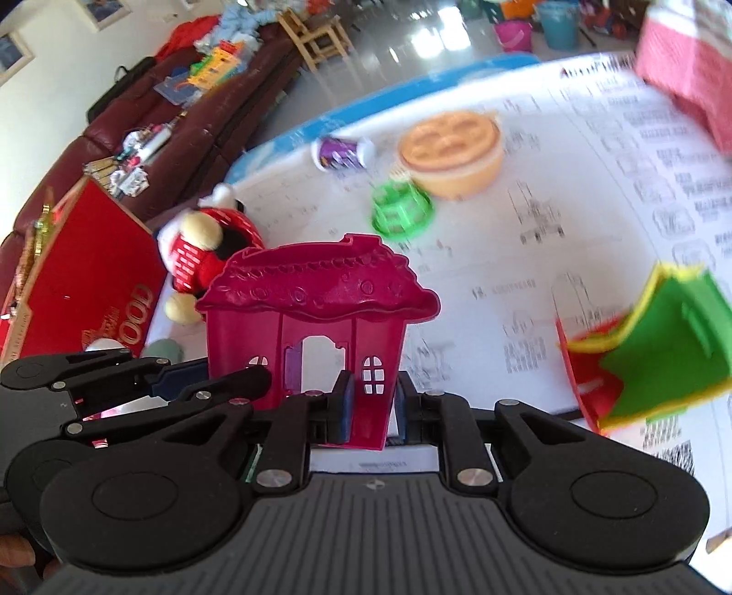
Question: What's the range from the camera to the point at (504, 50)?
Answer: about 1.33 meters

Question: The point at (186, 197) nearer to the lens than the point at (538, 563)?
Answer: no

Question: From where the camera sits, does the point at (390, 32) lie nearer than the point at (169, 105)?
Answer: no

Question: What depth would a depth sensor at the camera report for the point at (227, 118)?
Answer: about 1.50 meters

Question: From the camera, how far is the point at (184, 306)?
Answer: about 0.31 meters

